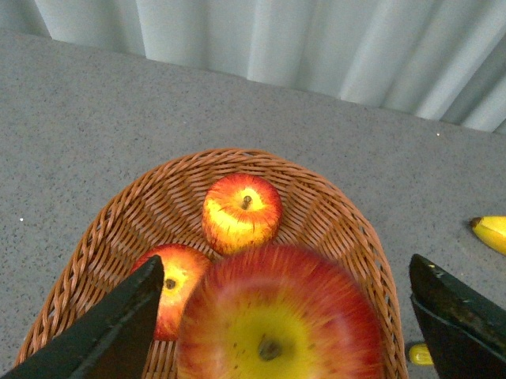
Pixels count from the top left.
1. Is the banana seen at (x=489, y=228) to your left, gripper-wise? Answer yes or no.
no
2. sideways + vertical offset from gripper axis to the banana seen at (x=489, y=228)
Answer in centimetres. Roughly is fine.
right 24 centimetres / down 13 centimetres
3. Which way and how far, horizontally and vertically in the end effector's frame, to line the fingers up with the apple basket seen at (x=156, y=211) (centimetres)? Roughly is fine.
left 9 centimetres / down 9 centimetres
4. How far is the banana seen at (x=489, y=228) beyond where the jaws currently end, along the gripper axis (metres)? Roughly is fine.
0.19 metres
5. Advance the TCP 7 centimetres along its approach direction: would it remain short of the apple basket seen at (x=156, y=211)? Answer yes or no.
yes
